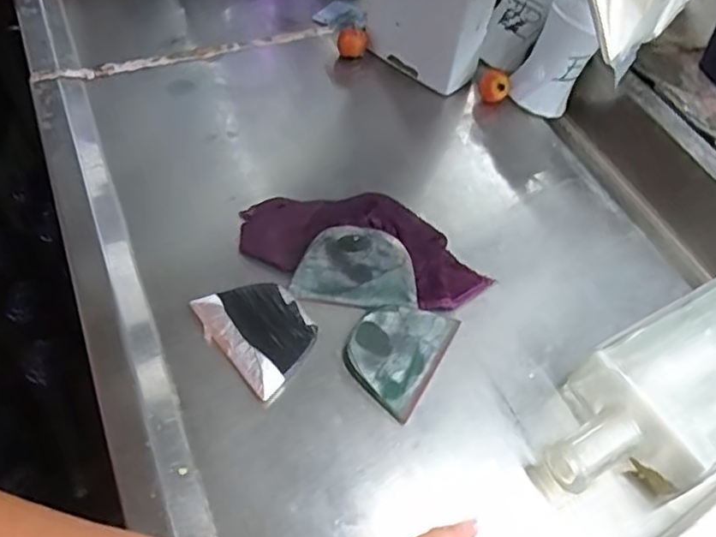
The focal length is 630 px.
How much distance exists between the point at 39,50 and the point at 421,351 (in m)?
0.445

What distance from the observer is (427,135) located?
0.569m

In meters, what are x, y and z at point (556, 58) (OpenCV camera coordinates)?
(0.170, -0.181, 0.553)

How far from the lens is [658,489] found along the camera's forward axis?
1.219 ft

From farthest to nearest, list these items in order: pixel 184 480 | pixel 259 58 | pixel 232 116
pixel 259 58 > pixel 232 116 > pixel 184 480

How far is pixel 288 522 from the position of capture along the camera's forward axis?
0.341 metres

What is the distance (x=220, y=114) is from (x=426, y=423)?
1.056ft

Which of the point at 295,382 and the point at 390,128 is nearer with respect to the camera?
the point at 295,382

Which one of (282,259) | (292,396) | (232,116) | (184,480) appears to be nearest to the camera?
(184,480)

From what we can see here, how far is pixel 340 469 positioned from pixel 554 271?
0.225m

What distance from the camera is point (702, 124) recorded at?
54.0 centimetres

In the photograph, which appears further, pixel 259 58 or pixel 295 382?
pixel 259 58

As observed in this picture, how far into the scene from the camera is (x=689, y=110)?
54.5 cm

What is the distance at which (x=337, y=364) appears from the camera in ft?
1.324

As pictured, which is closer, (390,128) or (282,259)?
(282,259)

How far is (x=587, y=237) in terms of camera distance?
501 millimetres

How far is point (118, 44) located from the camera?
680 millimetres

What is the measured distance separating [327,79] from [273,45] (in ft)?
0.216

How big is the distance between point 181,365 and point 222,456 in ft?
0.225

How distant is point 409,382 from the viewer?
39.8 cm

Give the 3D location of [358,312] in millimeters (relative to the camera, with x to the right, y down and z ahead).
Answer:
(0, 30, 428)

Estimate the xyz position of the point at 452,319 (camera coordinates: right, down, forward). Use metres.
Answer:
(0.065, 0.036, 0.434)

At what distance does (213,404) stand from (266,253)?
0.120 meters
